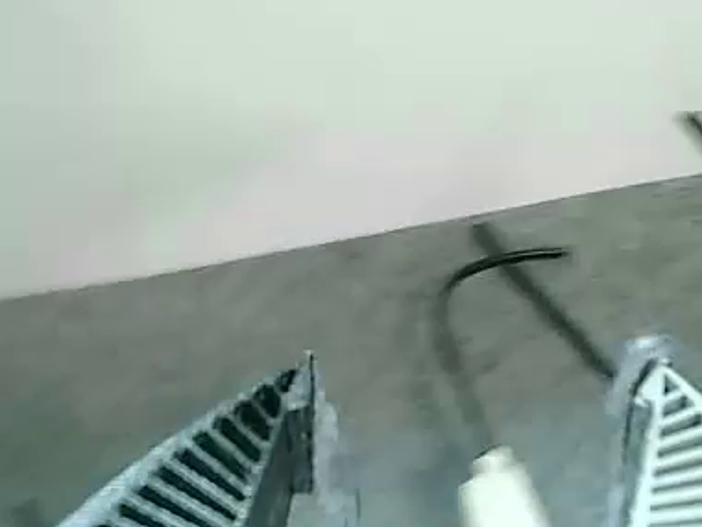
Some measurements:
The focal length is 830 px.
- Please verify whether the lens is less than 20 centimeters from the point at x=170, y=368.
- No.
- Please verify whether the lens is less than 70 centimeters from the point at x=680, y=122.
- Yes.
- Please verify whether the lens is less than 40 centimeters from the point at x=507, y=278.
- Yes.
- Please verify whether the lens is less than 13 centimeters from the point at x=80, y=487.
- No.
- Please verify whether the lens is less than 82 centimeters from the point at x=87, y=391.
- Yes.
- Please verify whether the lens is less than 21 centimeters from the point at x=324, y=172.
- No.
